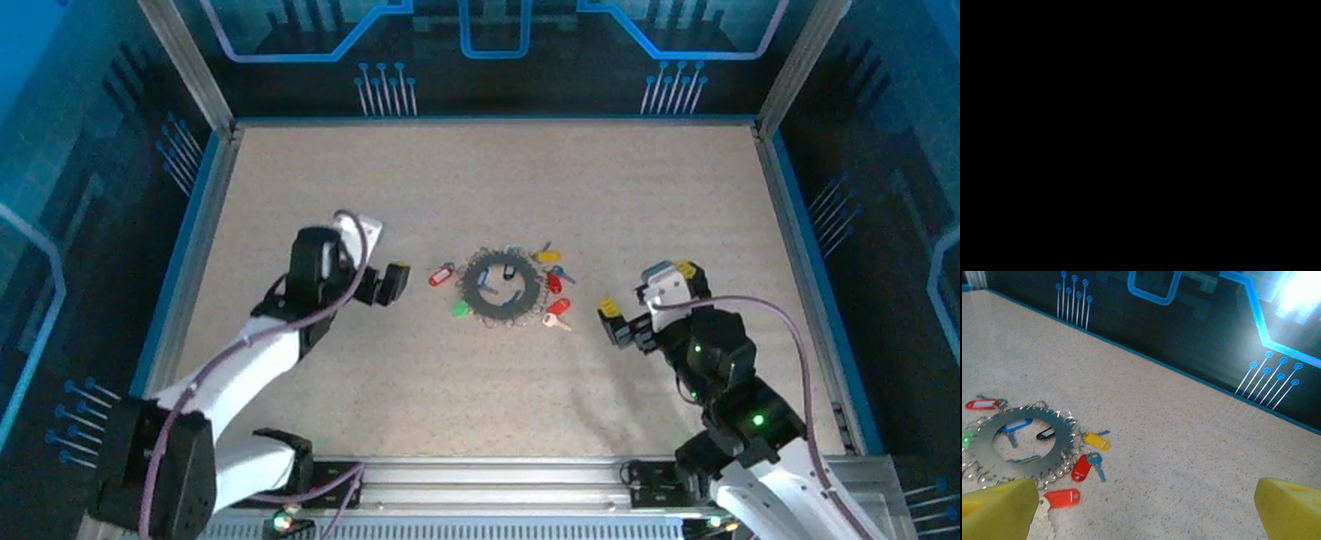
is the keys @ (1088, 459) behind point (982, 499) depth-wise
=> yes
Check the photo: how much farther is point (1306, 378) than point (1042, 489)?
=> 0.245 m
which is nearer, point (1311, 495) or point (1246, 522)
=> point (1311, 495)
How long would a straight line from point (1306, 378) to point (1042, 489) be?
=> 0.621 m
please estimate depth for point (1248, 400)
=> 0.616 m
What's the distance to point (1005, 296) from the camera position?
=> 0.745 m
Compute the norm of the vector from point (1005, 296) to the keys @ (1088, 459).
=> 0.724 m
